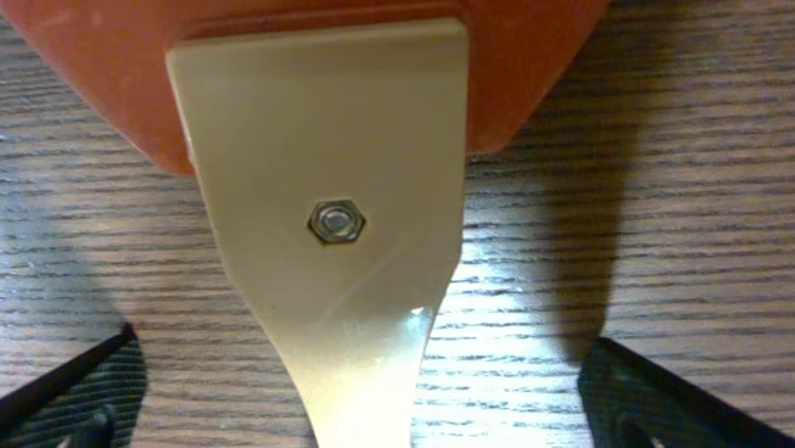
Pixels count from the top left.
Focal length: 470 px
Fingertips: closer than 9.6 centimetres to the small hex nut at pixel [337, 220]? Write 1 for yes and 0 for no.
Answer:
1
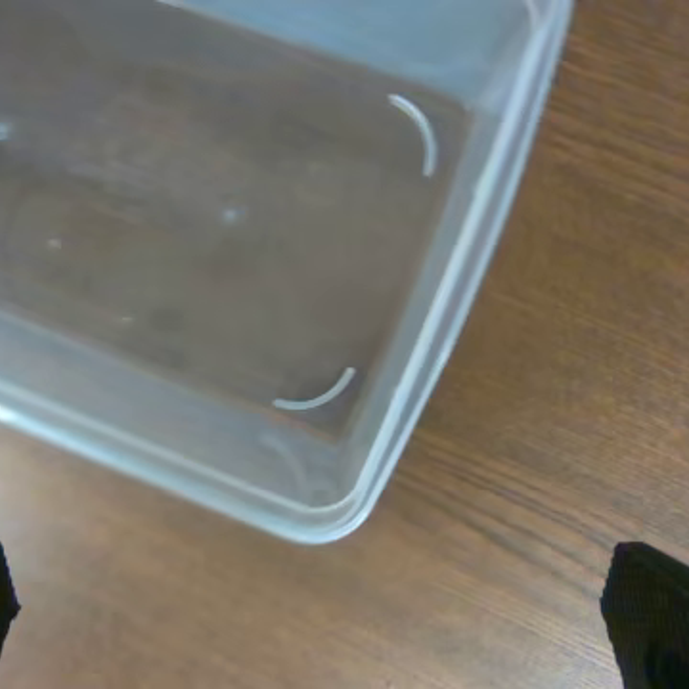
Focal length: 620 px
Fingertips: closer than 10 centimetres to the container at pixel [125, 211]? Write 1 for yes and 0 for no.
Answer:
0
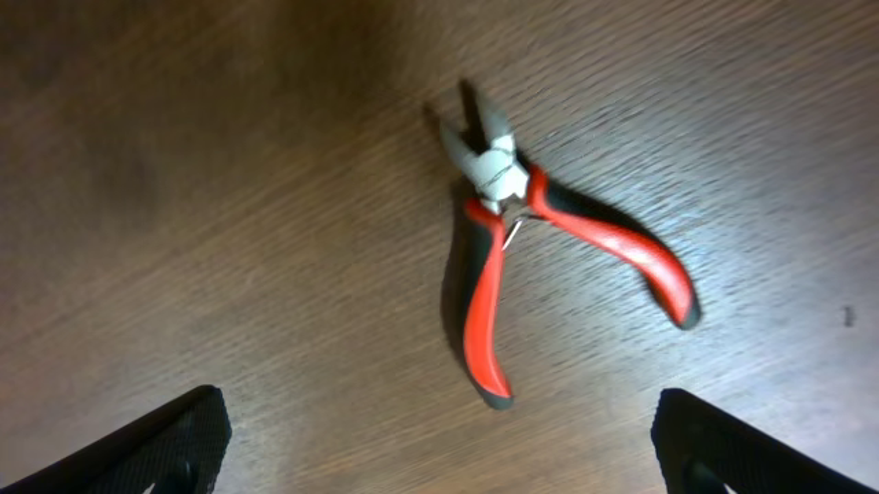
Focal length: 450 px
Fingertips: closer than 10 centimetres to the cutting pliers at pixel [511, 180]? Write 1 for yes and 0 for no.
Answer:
1
